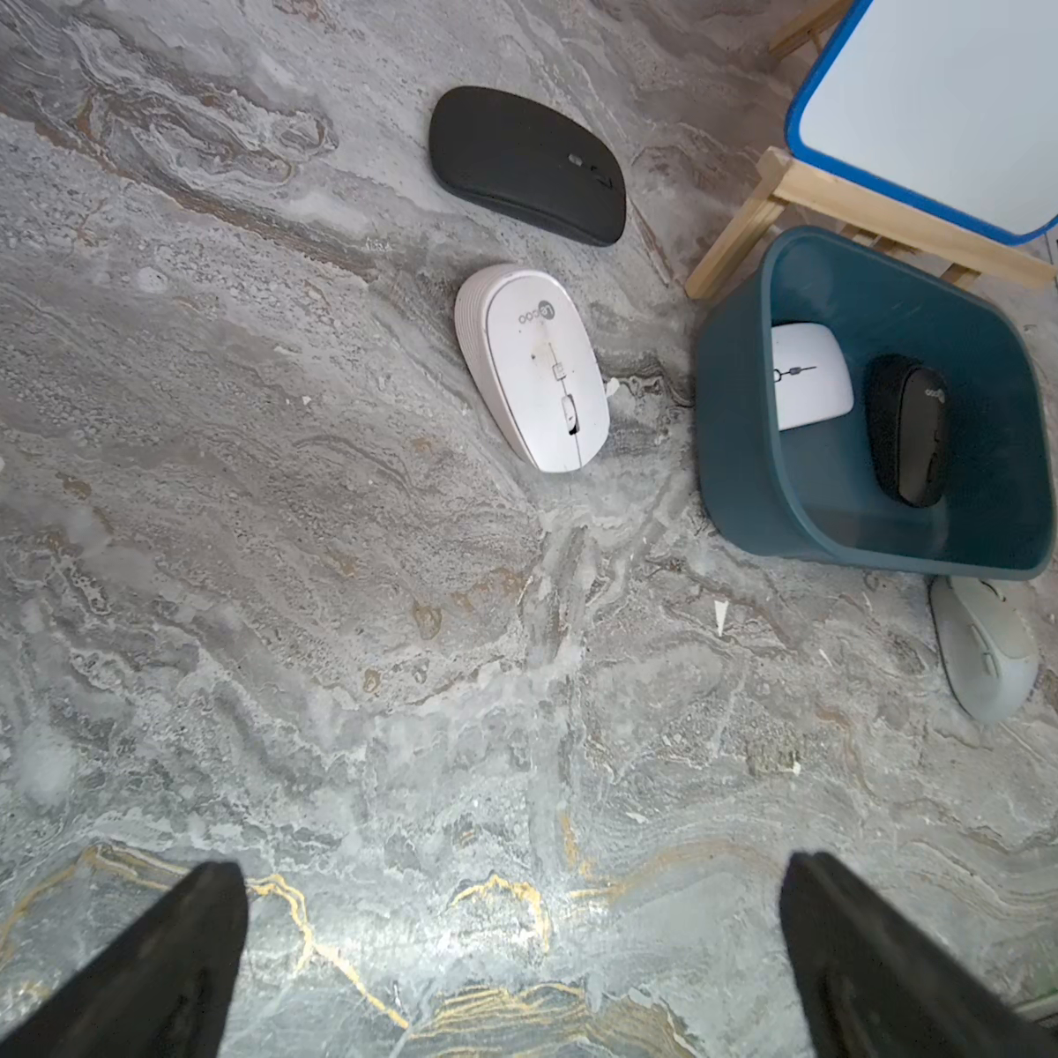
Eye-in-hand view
Let's figure out how wide the white mouse near [520, 328] is. Round it. Answer in a sentence. I'd say 6 cm.
From the camera, how far is the grey-white mouse near [990, 655]? Round it. Tell me briefly. Approximately 37 cm.
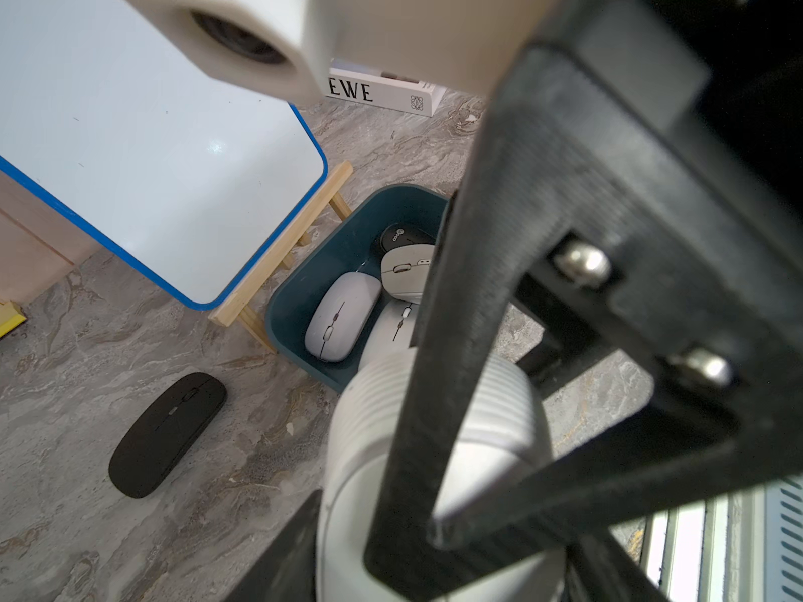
From the camera, how far is the white mouse near [344, 310]? Round it. Tell me briefly. Approximately 37 cm.
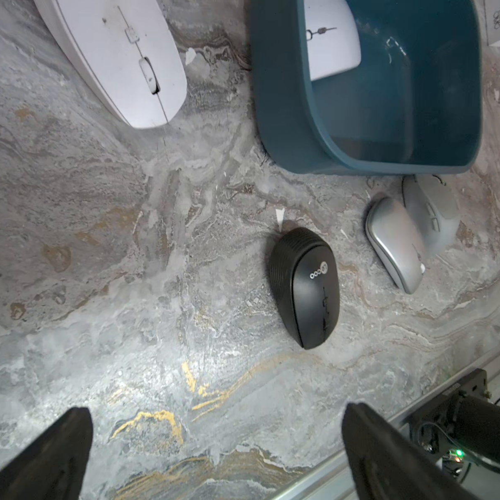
From the camera, how far is the grey-white mouse near [431, 205]? Round it. Tell me briefly. Approximately 30 cm.
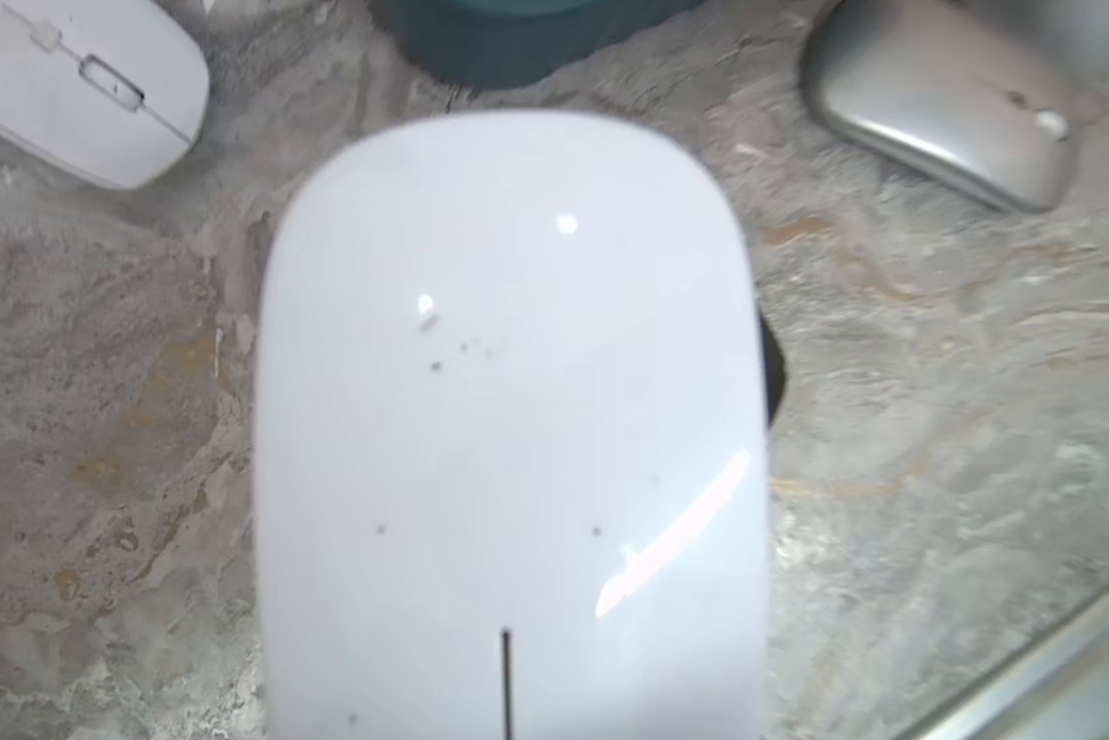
From the camera, how far is the grey-white mouse near [930, 87]? Round it. Tell me briefly. Approximately 25 cm.
